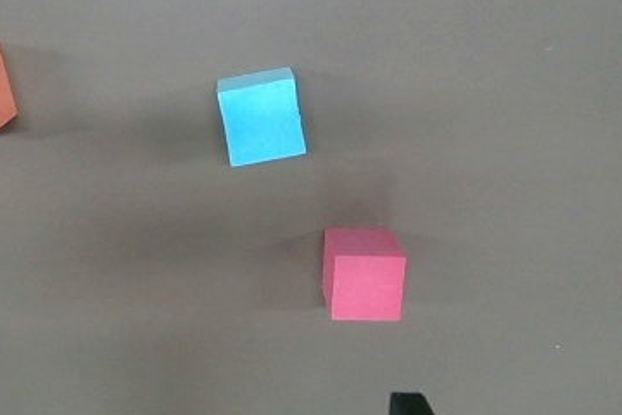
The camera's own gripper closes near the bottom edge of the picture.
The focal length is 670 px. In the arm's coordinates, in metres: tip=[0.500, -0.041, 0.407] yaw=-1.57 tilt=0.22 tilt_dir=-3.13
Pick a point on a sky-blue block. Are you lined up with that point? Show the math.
Sky-blue block: pixel (260, 111)
Going straight down, the gripper lands at: (221, 93)
Error right in the picture ≈ 0.029 m
Error up in the picture ≈ -0.013 m
Picture right, in the arm's axes = (cos(yaw), sin(yaw)) = (cos(-1.57), sin(-1.57)) = (0.001, -1.000)
Picture up, in the arm's axes = (-sin(yaw), cos(yaw)) = (1.000, 0.001)
Move = error right × picture right + error up × picture up = 0.029 × (0.001, -1.000) + (-0.013) × (1.000, 0.001) = (-0.013, -0.029) m
Target = tip + move = (0.500, -0.041) + (-0.013, -0.029) = (0.487, -0.070) m
Distance to move = √((-0.013)² + (-0.029)²) = 0.032 m
Lined up (within 0.02 m)? 0.032 ≥ 0.02, so no
